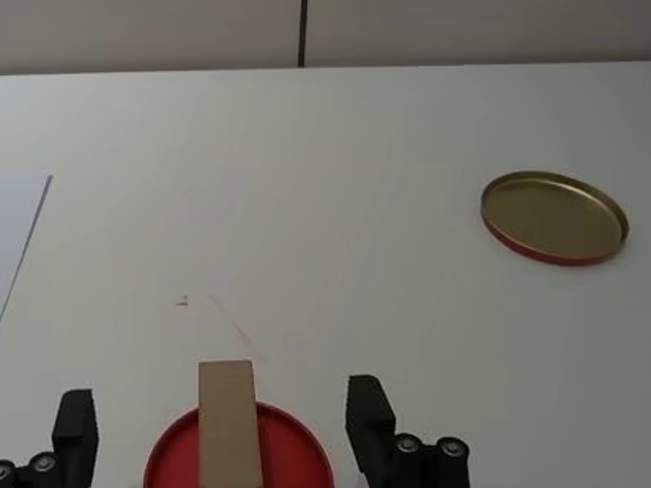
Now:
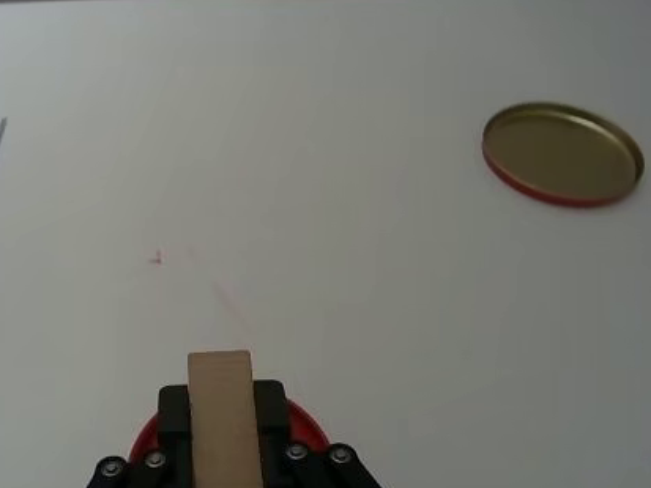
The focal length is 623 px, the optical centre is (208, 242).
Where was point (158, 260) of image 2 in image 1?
[185, 302]
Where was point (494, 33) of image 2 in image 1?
[493, 109]
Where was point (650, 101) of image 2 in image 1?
[635, 172]
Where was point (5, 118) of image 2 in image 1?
[51, 175]
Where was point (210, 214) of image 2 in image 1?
[233, 263]
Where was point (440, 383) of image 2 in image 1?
[439, 418]
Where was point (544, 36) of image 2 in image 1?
[539, 113]
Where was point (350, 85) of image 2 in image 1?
[361, 152]
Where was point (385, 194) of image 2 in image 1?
[391, 249]
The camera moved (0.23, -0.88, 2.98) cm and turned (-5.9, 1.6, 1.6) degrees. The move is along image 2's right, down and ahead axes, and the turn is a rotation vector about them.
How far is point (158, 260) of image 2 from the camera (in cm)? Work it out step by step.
In image 1: (185, 302)
Lens distortion: small
Corrected for the turn = (185, 302) rotated by (5.9, -1.6, -1.6) degrees = (168, 239)
Shift in y = 239 - 260 = -21 px
Pixels from centre = 239 - 242 = -3 px
Depth = (focal length * move down - pixels from centre * move ahead) / shift = (623 * (-0.88) - (-3) * 2.98) / (-21) = (-548.24 - (-8.94)) / (-21) = -539.3 / (-21) = 25.7 cm
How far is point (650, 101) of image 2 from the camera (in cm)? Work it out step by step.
In image 1: (635, 172)
Lens distortion: small
Corrected for the turn = (635, 172) rotated by (5.9, -1.6, -1.6) degrees = (614, 96)
Shift in x = 614 - 650 = -36 px
Pixels from centre = 614 - 208 = 406 px
Depth = (focal length * move right - pixels from centre * move ahead) / shift = (623 * 0.23 - 406 * 2.98) / (-36) = (143.29 - 1209.88) / (-36) = -1066.59 / (-36) = 29.6 cm
